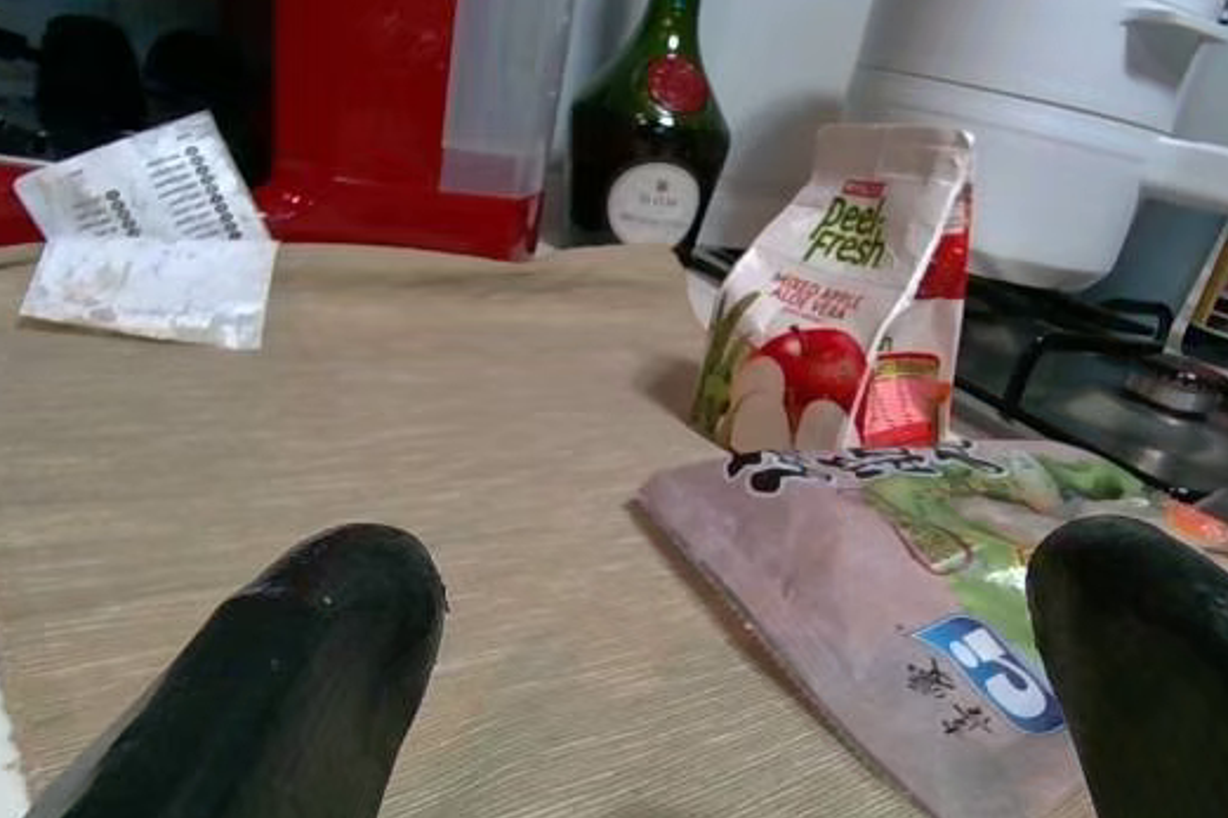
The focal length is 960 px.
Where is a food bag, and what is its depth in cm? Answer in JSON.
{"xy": [840, 312], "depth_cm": 30.2}
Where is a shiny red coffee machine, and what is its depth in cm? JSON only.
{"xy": [394, 53], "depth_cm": 36.8}
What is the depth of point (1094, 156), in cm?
50.6
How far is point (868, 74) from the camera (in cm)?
54.3
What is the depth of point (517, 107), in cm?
40.7
